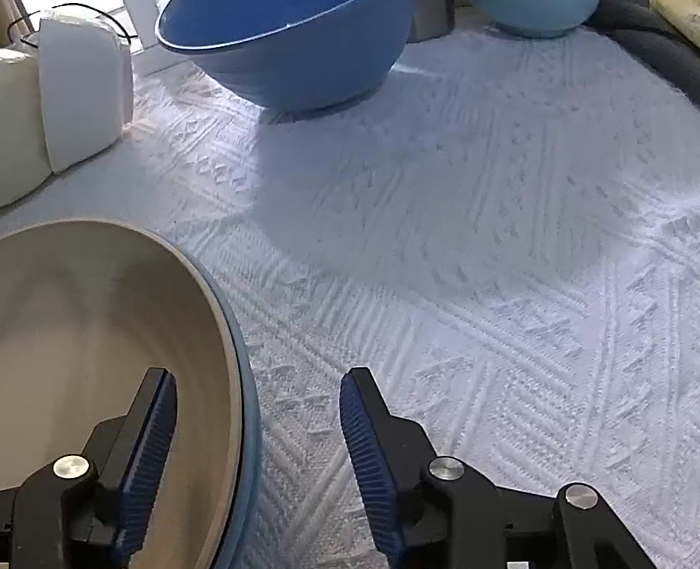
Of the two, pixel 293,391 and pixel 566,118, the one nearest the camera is pixel 293,391.
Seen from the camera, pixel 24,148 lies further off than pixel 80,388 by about 67 mm.
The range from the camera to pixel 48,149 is 229 mm.
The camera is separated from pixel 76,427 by 143 mm.
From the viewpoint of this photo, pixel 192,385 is 139 mm away.
